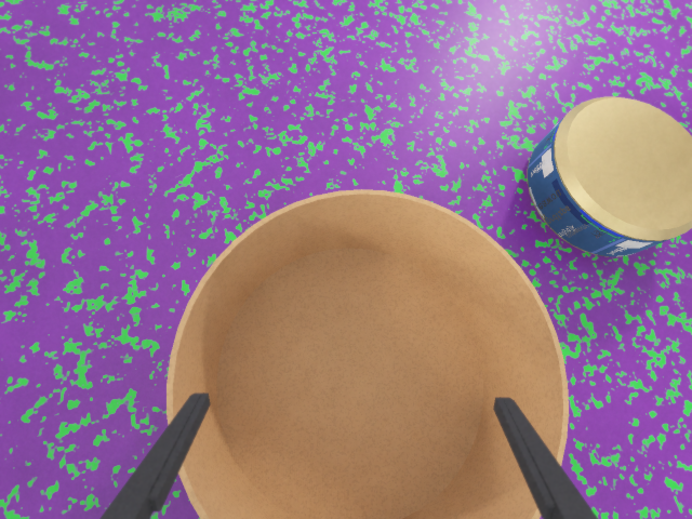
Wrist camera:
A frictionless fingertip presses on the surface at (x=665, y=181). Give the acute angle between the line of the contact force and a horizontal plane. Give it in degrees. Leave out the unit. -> 90
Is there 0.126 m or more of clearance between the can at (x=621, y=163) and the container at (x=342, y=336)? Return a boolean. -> False
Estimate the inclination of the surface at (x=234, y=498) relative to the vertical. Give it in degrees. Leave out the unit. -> 0
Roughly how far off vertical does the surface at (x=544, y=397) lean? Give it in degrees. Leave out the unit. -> 0
